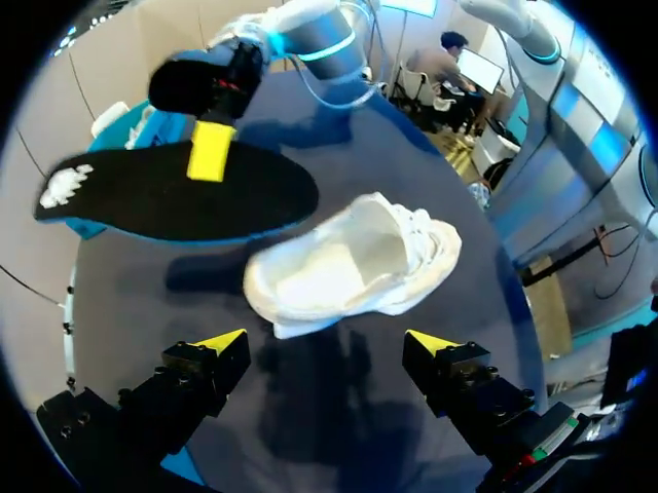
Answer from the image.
Please compare the insole at (176, 189) and the shoe at (350, 267) and say which is nearer to the camera.
the insole

Quick one: the spot at pixel (298, 116) or the spot at pixel (337, 88), which is farther out from the camera?
the spot at pixel (337, 88)

Tell me the distance between the camera and the spot at pixel (365, 339). Round it.
~0.26 m

Could you tell me how far apart the shoe at (350, 267) and the insole at (176, 189) really are? Round it.
~0.21 m

